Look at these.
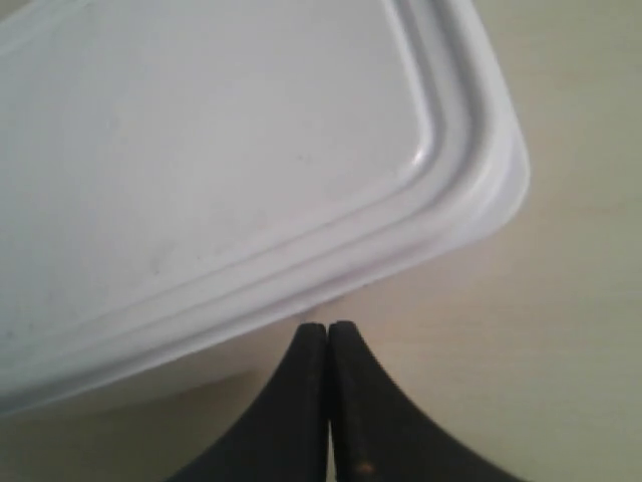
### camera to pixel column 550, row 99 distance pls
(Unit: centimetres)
15.8 cm

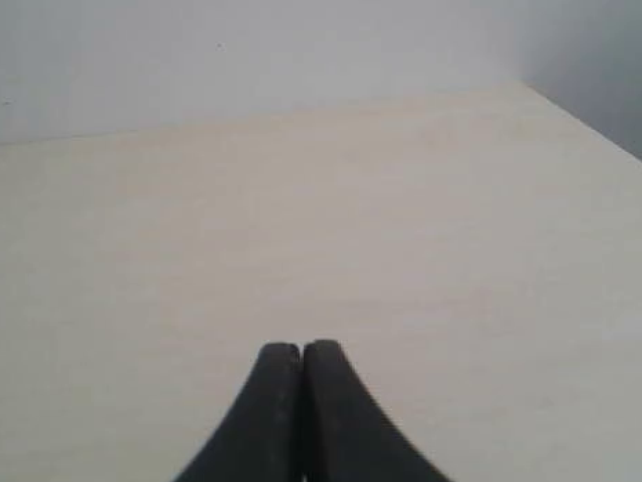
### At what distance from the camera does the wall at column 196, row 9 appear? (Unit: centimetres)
63.6 cm

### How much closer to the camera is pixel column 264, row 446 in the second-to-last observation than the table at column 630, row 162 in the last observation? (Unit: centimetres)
52.9 cm

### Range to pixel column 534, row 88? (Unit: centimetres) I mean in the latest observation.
77.9 cm

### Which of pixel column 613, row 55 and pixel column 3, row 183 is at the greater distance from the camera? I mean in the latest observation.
Pixel column 613, row 55

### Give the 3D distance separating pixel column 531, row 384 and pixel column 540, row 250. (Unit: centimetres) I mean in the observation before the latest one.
3.7 cm

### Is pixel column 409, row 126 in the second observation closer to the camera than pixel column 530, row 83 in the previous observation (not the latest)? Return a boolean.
False

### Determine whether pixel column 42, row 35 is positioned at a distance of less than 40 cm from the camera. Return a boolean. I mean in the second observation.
False

